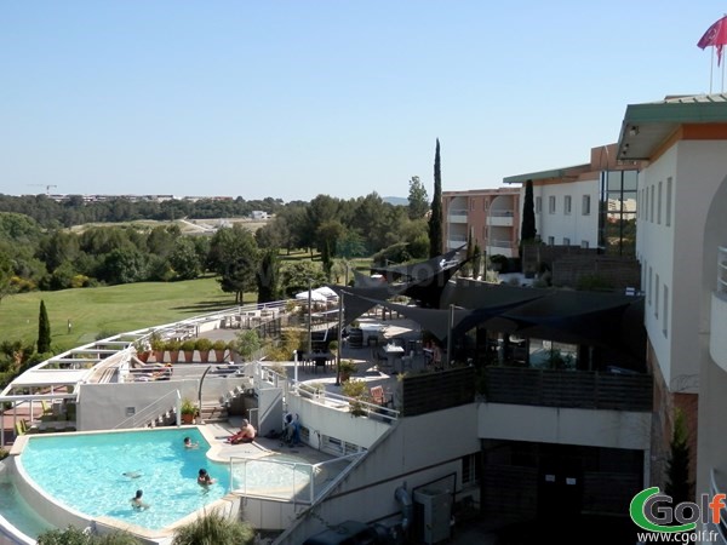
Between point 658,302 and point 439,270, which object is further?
point 439,270

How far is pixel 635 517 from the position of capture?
59.4 feet

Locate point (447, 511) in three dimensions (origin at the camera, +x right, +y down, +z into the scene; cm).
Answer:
(191, 544, 1884)

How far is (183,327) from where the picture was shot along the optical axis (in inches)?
1341

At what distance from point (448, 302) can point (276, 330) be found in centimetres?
859

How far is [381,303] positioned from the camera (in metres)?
23.0

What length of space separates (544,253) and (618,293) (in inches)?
353

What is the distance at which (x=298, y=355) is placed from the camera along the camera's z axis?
27.6 metres

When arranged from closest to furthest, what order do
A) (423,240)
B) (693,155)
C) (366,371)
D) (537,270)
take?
1. (693,155)
2. (366,371)
3. (537,270)
4. (423,240)

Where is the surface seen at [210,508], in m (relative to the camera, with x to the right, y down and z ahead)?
(-3.09, 4.75, 16.70)

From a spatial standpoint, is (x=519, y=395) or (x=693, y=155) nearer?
(x=693, y=155)

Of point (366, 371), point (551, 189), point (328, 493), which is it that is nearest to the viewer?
point (328, 493)

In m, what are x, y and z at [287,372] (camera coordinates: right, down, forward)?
(-2.37, 3.13, 25.97)

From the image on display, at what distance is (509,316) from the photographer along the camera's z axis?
67.7 feet

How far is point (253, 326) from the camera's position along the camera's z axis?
3503 centimetres

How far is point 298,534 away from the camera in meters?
17.0

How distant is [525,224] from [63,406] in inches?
853

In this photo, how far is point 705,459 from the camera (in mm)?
9164

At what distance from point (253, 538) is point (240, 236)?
206 ft

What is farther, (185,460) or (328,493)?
(185,460)

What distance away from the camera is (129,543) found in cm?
1507

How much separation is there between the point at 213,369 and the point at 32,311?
5192 cm

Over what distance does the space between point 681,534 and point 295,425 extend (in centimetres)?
1083
